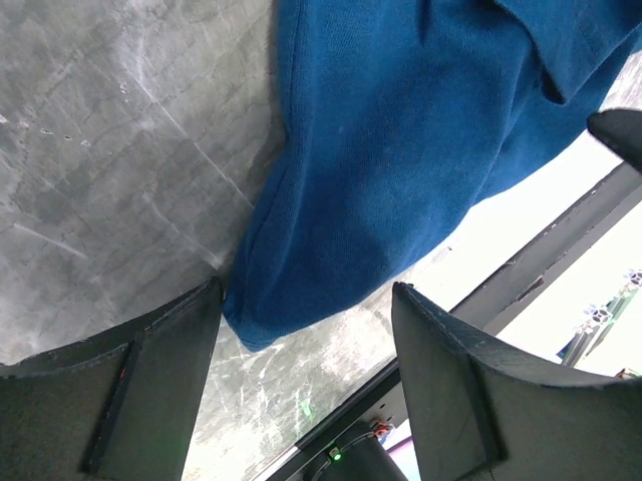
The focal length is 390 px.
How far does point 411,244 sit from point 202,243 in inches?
3.05

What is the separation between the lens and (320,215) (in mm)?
137

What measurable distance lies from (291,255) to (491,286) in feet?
0.798

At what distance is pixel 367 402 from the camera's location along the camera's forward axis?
30.6 centimetres

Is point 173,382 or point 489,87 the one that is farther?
point 489,87

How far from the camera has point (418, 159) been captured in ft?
0.439

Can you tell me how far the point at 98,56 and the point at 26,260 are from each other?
2.29 inches

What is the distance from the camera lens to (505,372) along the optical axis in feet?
0.224

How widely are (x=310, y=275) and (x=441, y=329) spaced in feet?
0.189

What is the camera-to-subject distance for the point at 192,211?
0.127 meters

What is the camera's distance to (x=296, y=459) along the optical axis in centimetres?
29.4

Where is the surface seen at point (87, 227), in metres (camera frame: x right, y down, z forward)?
(-0.066, -0.004, 0.111)

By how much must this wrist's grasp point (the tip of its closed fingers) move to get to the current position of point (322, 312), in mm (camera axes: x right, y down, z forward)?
(7, 9, 1)

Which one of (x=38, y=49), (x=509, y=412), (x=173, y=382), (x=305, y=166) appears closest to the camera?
(x=509, y=412)

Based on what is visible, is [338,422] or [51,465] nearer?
[51,465]

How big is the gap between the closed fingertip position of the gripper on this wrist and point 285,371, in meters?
0.088

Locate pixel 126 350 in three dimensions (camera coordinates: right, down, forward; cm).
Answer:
(-4.0, 2.3, 8.2)

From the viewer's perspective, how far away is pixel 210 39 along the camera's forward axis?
0.101 metres

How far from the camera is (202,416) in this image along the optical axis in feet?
0.646

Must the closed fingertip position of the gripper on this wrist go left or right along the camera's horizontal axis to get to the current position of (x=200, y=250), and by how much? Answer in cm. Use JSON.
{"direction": "left", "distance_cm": 3.6}

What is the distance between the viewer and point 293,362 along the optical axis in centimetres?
21.7

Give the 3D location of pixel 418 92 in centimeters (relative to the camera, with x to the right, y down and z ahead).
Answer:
(3.4, -5.1, 13.2)

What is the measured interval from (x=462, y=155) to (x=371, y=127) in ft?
0.111

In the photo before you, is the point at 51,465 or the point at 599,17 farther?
the point at 599,17

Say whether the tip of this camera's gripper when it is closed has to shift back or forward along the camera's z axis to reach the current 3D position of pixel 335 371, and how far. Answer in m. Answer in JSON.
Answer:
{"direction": "forward", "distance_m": 0.106}

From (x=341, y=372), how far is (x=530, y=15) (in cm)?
21.7

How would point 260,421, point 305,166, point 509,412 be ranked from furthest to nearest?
1. point 260,421
2. point 305,166
3. point 509,412
